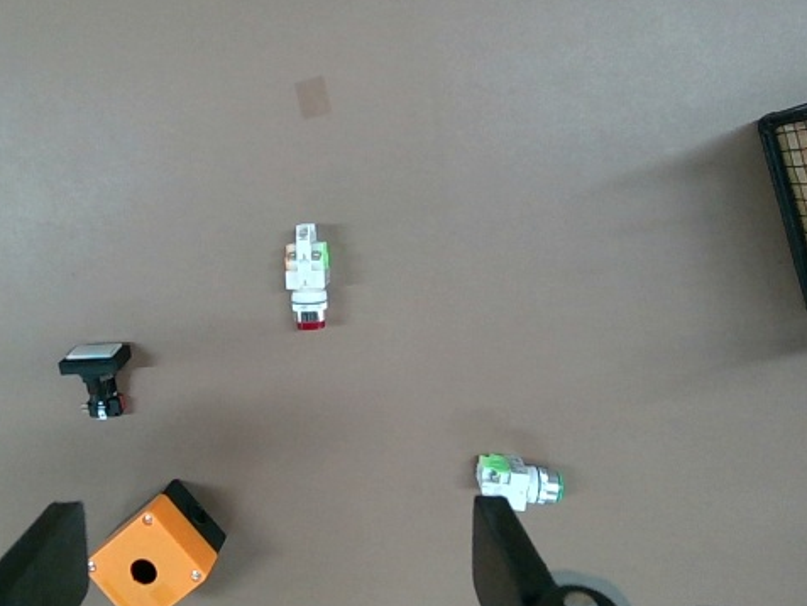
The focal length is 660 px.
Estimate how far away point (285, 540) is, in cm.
56.9
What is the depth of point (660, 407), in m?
0.521
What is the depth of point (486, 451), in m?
0.541
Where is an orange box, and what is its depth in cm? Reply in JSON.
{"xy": [156, 552], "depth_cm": 51.1}
